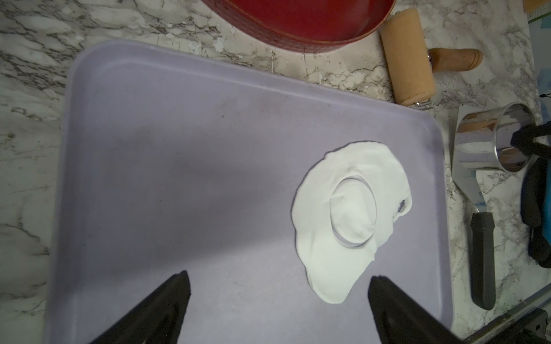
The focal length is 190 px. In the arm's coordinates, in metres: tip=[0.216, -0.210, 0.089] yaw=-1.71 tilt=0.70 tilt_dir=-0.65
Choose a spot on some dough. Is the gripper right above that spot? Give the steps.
Dough: pixel (353, 197)
Spot straight below the gripper: (243, 249)
Gap right in the picture ≈ 0.117 m
Gap up in the picture ≈ 0.042 m
Picture right, in the arm's axes = (cos(yaw), sin(yaw)) = (cos(-1.71), sin(-1.71)) = (-0.139, -0.990)
Picture up, in the arm's axes = (-sin(yaw), cos(yaw)) = (0.990, -0.139)
Move = gap right × picture right + gap up × picture up = 0.117 × (-0.139, -0.990) + 0.042 × (0.990, -0.139) = (0.025, -0.122) m
Target = tip + move = (0.216, -0.210) + (0.025, -0.122) = (0.241, -0.332) m
Distance to move = √(0.025² + (-0.122)²) = 0.125 m
Lined up (within 0.02 m)? 0.125 ≥ 0.02, so no
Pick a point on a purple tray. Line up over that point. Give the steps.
Purple tray: pixel (196, 139)
Spot straight below the gripper: (243, 249)
Gap right in the picture ≈ -0.041 m
Gap up in the picture ≈ 0.086 m
Picture right, in the arm's axes = (cos(yaw), sin(yaw)) = (cos(-1.71), sin(-1.71)) = (-0.139, -0.990)
Picture up, in the arm's axes = (-sin(yaw), cos(yaw)) = (0.990, -0.139)
Move = gap right × picture right + gap up × picture up = -0.041 × (-0.139, -0.990) + 0.086 × (0.990, -0.139) = (0.091, 0.029) m
Target = tip + move = (0.216, -0.210) + (0.091, 0.029) = (0.307, -0.181) m
Distance to move = √(0.091² + 0.029²) = 0.096 m
Lined up before moving (within 0.02 m)? 0.096 ≥ 0.02, so no
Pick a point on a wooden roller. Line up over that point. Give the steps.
Wooden roller: pixel (412, 68)
Spot straight below the gripper: (243, 249)
Gap right in the picture ≈ 0.184 m
Gap up in the picture ≈ 0.180 m
Picture right, in the arm's axes = (cos(yaw), sin(yaw)) = (cos(-1.71), sin(-1.71)) = (-0.139, -0.990)
Picture up, in the arm's axes = (-sin(yaw), cos(yaw)) = (0.990, -0.139)
Move = gap right × picture right + gap up × picture up = 0.184 × (-0.139, -0.990) + 0.180 × (0.990, -0.139) = (0.153, -0.207) m
Target = tip + move = (0.216, -0.210) + (0.153, -0.207) = (0.369, -0.417) m
Distance to move = √(0.153² + (-0.207)²) = 0.257 m
Lined up before moving (within 0.02 m)? 0.257 ≥ 0.02, so no
